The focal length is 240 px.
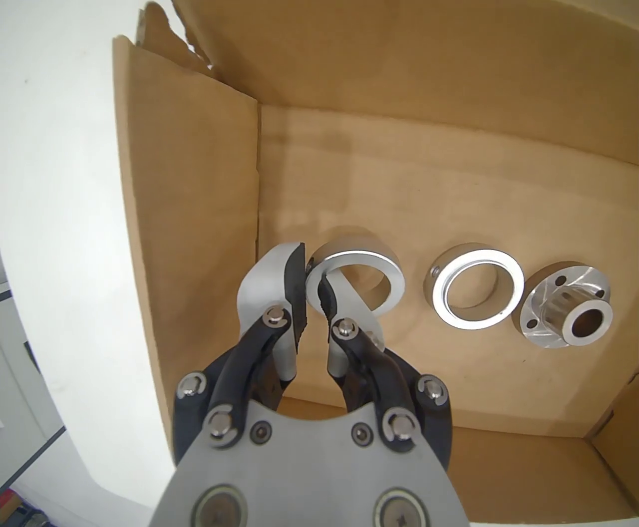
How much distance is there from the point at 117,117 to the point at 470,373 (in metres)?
0.231

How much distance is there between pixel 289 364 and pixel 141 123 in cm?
9.9

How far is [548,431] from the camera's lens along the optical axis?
0.560 feet

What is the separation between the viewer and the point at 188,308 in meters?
0.110

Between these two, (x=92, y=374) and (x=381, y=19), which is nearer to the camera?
(x=381, y=19)

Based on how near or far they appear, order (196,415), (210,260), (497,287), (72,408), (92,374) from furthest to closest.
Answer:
1. (72,408)
2. (92,374)
3. (497,287)
4. (210,260)
5. (196,415)

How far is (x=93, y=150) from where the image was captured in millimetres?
153

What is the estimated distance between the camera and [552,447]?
0.540 ft

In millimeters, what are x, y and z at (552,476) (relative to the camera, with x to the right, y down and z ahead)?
(173, 151, 146)

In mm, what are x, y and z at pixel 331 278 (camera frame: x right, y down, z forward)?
(10, 6, 117)

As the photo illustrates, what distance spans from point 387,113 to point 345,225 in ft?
0.198

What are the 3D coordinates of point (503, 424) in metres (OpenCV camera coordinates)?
(0.149, 0.123, 0.173)

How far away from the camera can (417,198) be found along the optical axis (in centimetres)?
13.1

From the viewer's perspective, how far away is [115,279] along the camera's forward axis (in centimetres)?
18.0

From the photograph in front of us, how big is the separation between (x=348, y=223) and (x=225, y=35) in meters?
0.099

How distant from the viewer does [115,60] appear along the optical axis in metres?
0.067

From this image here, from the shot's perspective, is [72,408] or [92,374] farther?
[72,408]

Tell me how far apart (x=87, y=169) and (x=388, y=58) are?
19.9cm

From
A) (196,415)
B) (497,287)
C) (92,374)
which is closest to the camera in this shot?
(196,415)

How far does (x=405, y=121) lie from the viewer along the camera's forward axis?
0.392 feet

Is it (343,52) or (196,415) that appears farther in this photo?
(343,52)

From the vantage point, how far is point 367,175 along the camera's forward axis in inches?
5.13

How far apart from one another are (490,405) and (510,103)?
19.5cm
